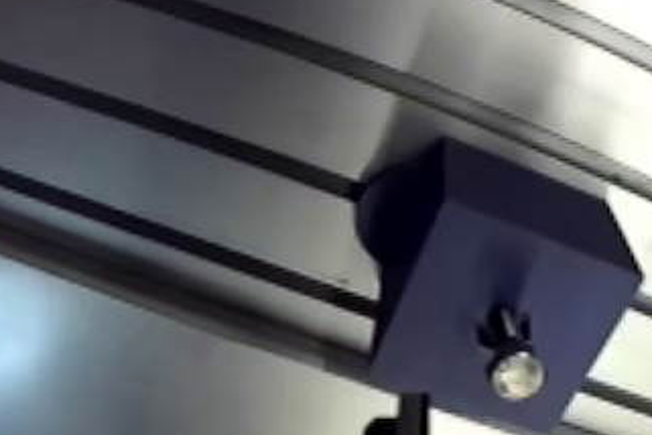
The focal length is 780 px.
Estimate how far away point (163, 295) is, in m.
0.34
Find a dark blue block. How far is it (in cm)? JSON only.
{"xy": [488, 238], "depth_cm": 25.5}
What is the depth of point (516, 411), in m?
0.29
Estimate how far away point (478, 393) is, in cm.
28.6
